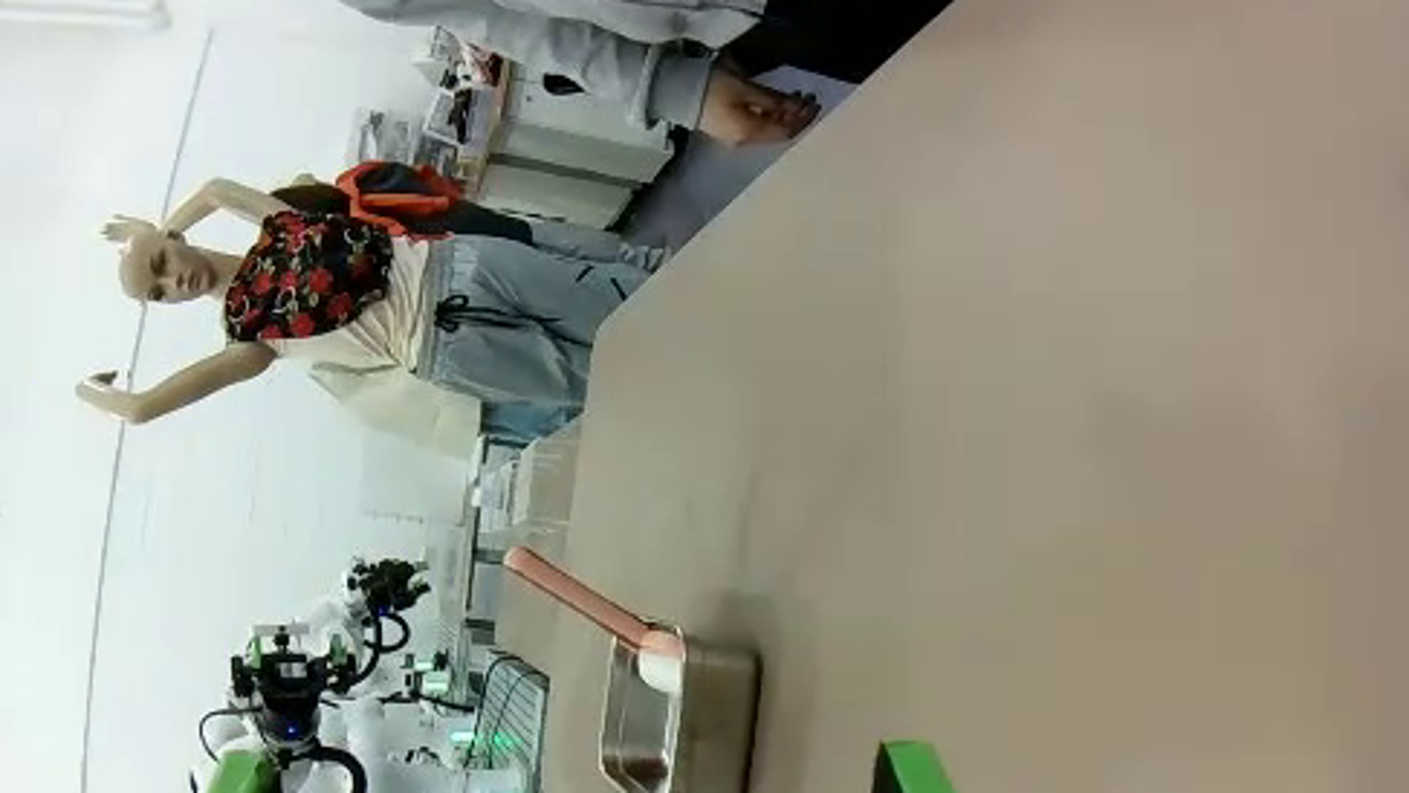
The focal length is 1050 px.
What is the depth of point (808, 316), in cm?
68.3
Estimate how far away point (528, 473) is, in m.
2.61
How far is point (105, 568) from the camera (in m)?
3.97
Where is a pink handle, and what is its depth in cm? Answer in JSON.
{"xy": [588, 606], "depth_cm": 71.6}
